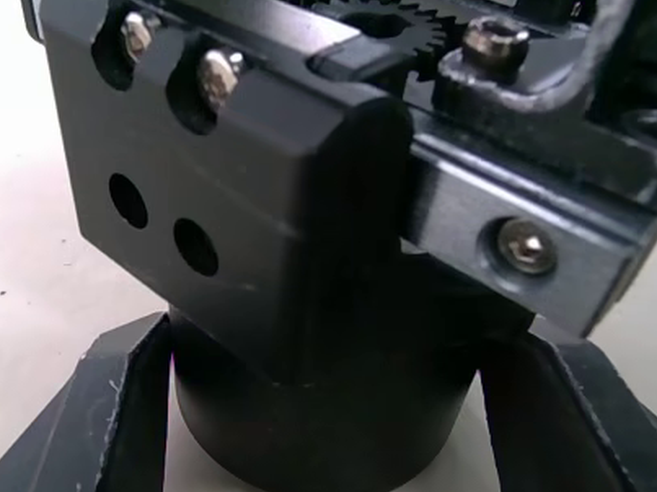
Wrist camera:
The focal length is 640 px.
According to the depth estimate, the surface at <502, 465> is 3 inches from the camera.
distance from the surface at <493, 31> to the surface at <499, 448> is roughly 2 inches
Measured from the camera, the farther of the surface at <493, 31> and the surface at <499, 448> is the surface at <499, 448>.
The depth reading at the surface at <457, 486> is 4 inches.
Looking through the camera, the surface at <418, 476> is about 4 inches away.
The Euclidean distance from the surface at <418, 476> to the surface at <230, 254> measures 2 inches.
